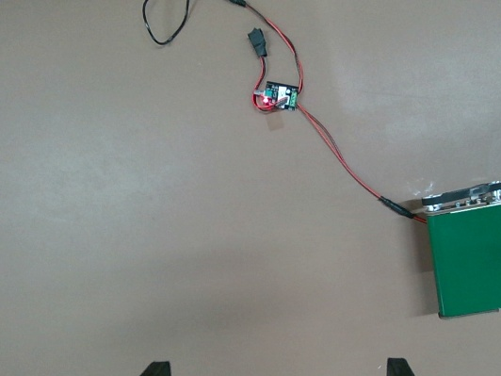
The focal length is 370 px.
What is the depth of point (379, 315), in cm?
59.8
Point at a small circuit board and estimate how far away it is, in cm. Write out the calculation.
Pixel: (279, 94)
Edge pixels: (260, 92), (295, 99)
Span in pixels = √((295 - 260)² + (99 - 92)²) = 36 px
True span ≈ 5.3 cm
Distance from the camera = focal length × true span / span in pixels = 370 × 5.3 / 36 = 54.5 cm
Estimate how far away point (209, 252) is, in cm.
59.7
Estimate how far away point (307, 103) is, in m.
0.551
